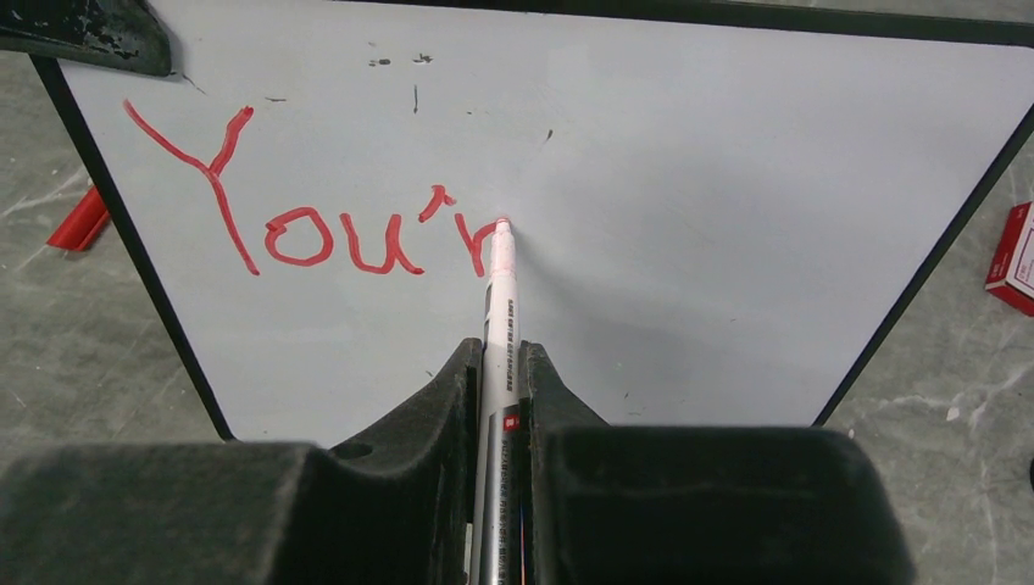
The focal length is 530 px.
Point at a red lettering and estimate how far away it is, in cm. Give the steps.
Location: (278, 224)
Opposite edges: (285, 213), (310, 264)
Size in pixels = √((310 - 285)² + (264 - 213)²) = 57 px
Real size ≈ 2.1 cm
Depth = focal length · real size / size in pixels = 530 · 2.1 / 57 = 19.5 cm
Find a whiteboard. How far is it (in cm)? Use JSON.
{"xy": [730, 171], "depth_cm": 17.9}
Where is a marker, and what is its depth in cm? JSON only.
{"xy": [496, 505], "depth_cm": 10.8}
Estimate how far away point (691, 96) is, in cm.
16.1
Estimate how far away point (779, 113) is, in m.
0.17
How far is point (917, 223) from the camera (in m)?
0.20
